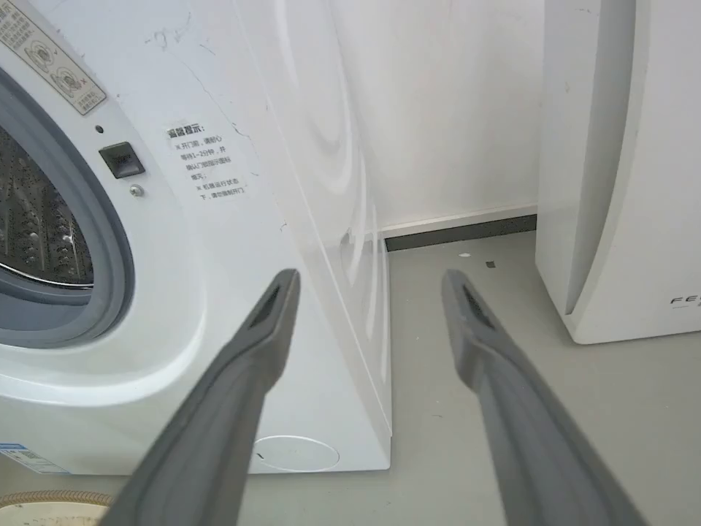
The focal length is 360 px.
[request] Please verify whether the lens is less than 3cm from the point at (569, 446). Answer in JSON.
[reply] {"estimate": false}
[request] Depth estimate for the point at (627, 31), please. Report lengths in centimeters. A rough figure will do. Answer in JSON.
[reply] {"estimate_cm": 31}
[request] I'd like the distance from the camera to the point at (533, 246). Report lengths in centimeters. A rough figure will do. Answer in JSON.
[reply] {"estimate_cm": 78}
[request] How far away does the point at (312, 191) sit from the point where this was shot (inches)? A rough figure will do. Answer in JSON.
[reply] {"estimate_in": 13}
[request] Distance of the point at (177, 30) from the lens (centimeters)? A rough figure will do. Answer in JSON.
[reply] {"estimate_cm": 18}
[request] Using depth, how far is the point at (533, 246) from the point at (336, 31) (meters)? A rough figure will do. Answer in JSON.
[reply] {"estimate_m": 0.59}
